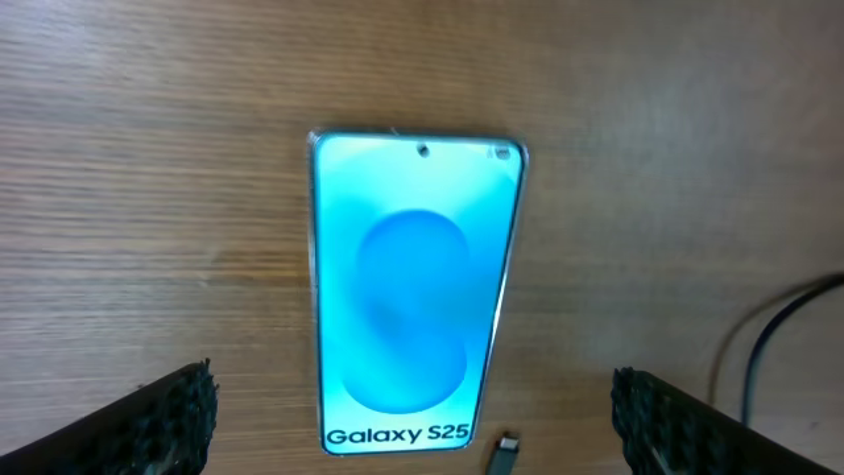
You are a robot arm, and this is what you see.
the phone at <414, 193> offset from gripper (L/R): Left by 0.2 cm.
the phone at <414, 193> forward separation from the gripper tips along the gripper's axis: 6.4 cm.
Image-frame vertical shift to point the jaws at the phone at <414, 193>: Up.
